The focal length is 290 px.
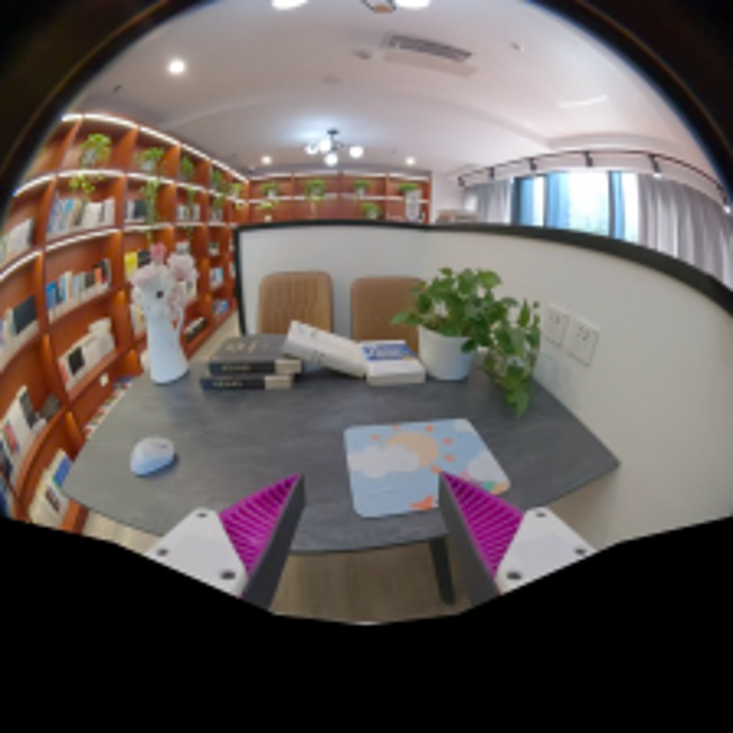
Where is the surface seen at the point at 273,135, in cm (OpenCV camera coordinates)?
(-104.5, -255.2, 224.7)

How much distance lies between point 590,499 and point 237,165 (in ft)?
16.056

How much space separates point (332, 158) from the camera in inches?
98.64

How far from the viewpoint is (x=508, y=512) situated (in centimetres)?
10.0

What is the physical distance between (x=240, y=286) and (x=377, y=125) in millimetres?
2258

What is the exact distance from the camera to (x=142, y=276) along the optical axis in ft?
1.628

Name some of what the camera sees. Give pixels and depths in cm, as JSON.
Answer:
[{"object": "white vase", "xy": [165, 328], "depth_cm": 61.4}, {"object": "grey table", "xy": [312, 443], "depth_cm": 50.1}, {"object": "potted plant", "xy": [479, 325], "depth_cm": 61.7}, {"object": "light blue mouse mat", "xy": [423, 463], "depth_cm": 46.2}, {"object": "small pale mouse", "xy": [152, 456], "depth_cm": 37.6}, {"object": "open book", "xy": [338, 351], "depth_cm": 72.3}]

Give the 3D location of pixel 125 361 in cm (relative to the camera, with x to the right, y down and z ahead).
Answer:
(-184.2, -3.0, 158.3)

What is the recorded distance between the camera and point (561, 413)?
1.912 feet

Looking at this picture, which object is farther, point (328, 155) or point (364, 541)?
point (328, 155)

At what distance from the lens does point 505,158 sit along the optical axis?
2538 mm

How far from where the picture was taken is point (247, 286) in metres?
1.560

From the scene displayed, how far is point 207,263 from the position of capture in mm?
2816

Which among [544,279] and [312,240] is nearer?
[544,279]

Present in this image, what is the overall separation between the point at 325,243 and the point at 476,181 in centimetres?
347.4

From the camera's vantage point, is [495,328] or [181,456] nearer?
[181,456]

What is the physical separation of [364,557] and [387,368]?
80.4 cm

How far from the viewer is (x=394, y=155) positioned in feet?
10.624
